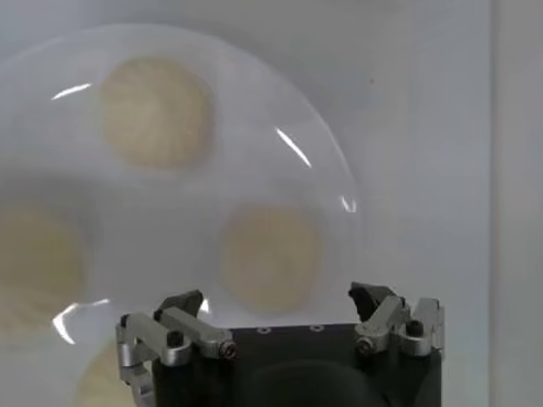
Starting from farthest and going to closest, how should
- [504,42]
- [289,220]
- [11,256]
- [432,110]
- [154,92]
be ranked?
[504,42]
[432,110]
[289,220]
[154,92]
[11,256]

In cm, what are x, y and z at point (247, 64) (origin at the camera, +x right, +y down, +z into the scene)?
(-2.1, -11.6, 30.6)

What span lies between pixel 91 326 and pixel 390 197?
28.1 cm

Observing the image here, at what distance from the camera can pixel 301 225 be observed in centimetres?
31.5

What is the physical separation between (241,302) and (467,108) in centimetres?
32.1

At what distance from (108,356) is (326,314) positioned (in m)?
0.176

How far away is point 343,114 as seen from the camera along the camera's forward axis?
1.142 ft

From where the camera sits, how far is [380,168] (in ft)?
1.170

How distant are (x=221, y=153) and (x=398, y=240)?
0.623 feet

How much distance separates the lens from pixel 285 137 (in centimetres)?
31.4

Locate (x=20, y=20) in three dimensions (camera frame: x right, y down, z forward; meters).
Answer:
(-0.183, -0.133, 0.258)

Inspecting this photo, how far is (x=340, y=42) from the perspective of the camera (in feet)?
1.168

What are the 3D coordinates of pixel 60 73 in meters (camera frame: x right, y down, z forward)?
(-0.150, -0.092, 0.252)

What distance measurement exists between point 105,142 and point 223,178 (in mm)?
92

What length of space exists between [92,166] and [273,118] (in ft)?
0.487

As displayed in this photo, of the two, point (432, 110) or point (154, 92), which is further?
point (432, 110)

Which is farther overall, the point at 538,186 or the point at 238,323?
the point at 538,186

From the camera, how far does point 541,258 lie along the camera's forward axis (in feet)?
1.369

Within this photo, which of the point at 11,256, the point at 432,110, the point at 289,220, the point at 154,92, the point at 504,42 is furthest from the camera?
the point at 504,42

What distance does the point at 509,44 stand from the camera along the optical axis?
0.434m

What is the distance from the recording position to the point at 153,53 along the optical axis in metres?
0.277

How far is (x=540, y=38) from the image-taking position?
45.6 cm
